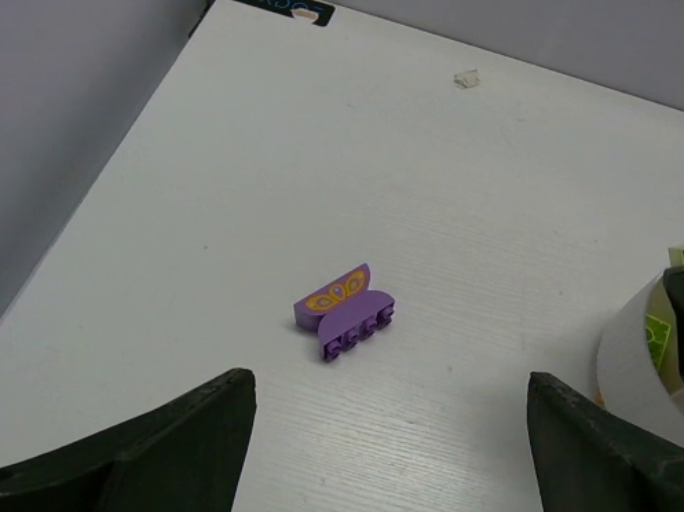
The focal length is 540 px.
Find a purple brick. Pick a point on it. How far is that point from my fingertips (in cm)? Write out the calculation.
Where the fingertips would meet: at (388, 381), depth ~ 14.9 cm
Purple brick: at (346, 311), depth ~ 39.0 cm
Forward = object depth - fingertip depth = 39.0 - 14.9 = 24.1 cm
Right of the fingertips ~ -3.9 cm
Down from the fingertips ~ -2.3 cm
Straight-line distance = sqrt(forward**2 + right**2 + down**2) = sqrt(24.1**2 + (-3.9)**2 + (-2.3)**2) = 24.5 cm
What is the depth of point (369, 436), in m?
0.387
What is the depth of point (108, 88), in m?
0.492
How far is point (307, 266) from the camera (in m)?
0.436
